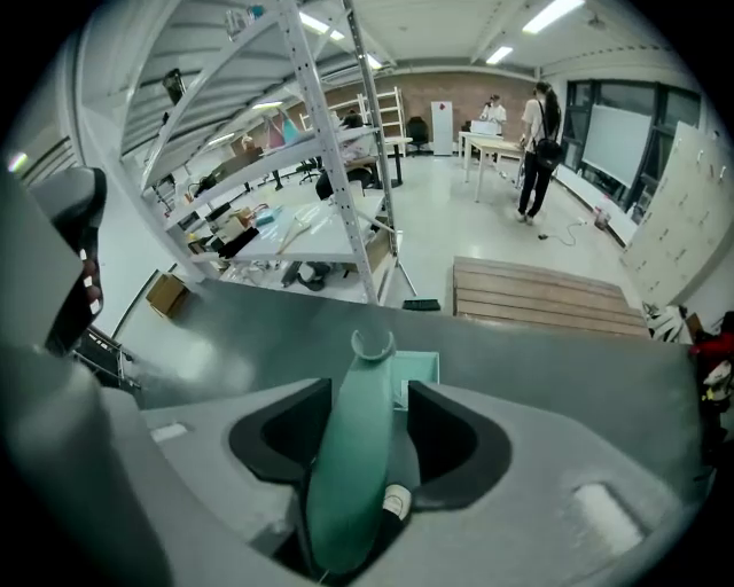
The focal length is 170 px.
Query: I'm trying to tell which is farther from the camera, pixel (225, 376) or pixel (443, 284).
Result: The more distant is pixel (443, 284).
Query: How far does the camera sit from pixel (406, 210)?
Result: About 205 cm from the camera.
Query: Can you tell how far pixel (311, 189) is from the camera?
Result: Maybe 320 cm.
Query: Could you estimate how far pixel (440, 217) is from the camera?
Result: The depth is 183 cm.
